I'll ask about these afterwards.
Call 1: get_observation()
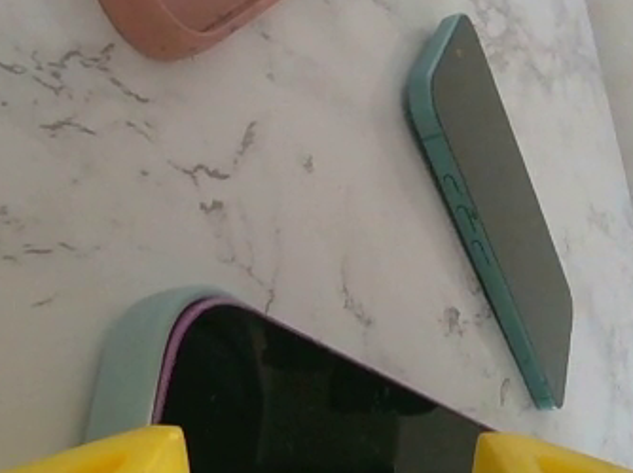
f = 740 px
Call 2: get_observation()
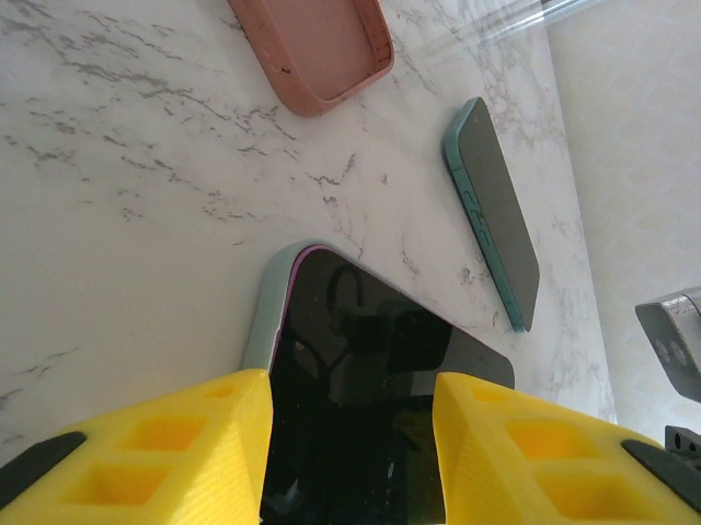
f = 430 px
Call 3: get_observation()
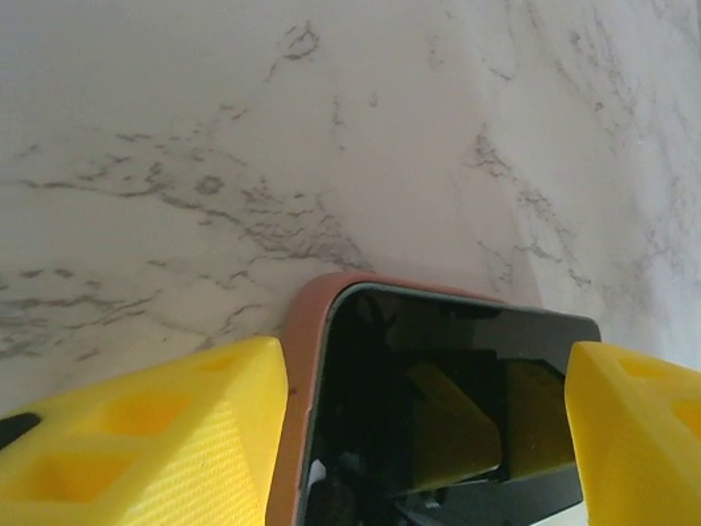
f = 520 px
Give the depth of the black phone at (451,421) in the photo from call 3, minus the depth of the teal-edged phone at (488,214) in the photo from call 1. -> -10.5 cm
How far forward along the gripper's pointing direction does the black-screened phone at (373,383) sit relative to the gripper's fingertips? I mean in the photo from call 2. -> 2.6 cm
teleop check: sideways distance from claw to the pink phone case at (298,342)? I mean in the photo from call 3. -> 2.8 cm left
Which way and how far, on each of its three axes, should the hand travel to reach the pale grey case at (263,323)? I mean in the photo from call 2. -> 2.3 cm left, 0.6 cm up, 1.7 cm forward
